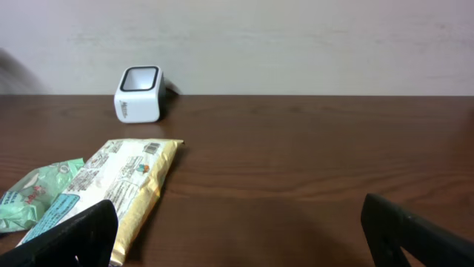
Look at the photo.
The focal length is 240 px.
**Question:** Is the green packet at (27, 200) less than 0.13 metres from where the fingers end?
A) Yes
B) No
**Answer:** B) No

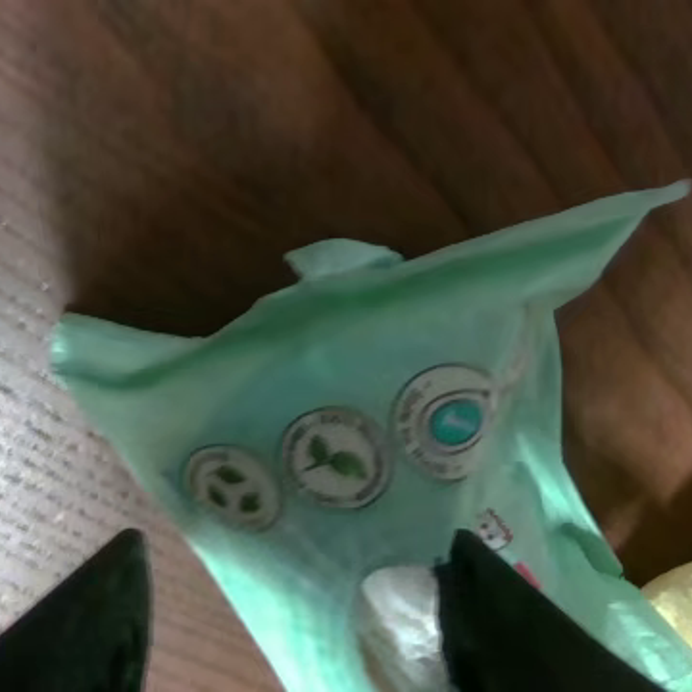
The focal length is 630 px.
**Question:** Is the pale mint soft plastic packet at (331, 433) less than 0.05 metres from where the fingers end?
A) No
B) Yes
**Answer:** B) Yes

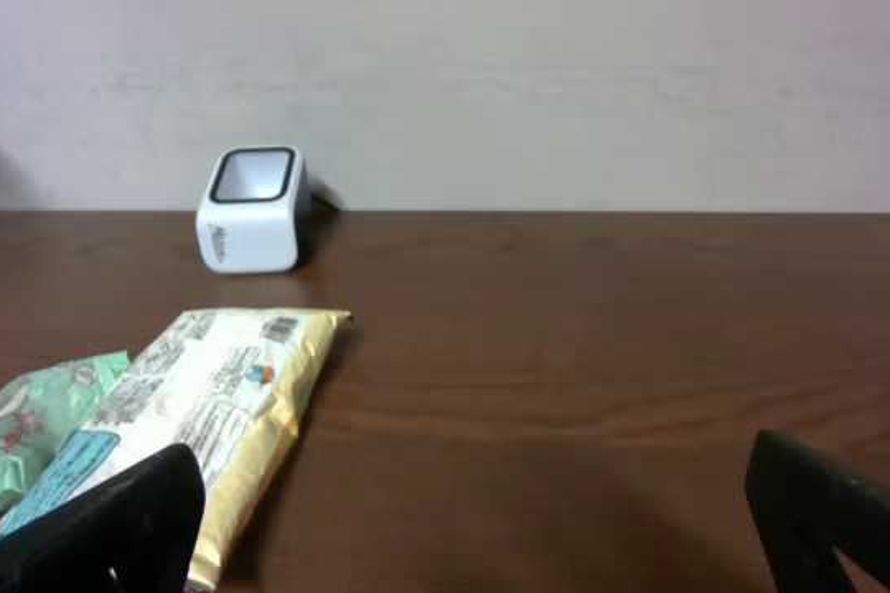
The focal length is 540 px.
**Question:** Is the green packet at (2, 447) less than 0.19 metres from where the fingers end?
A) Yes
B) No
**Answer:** B) No

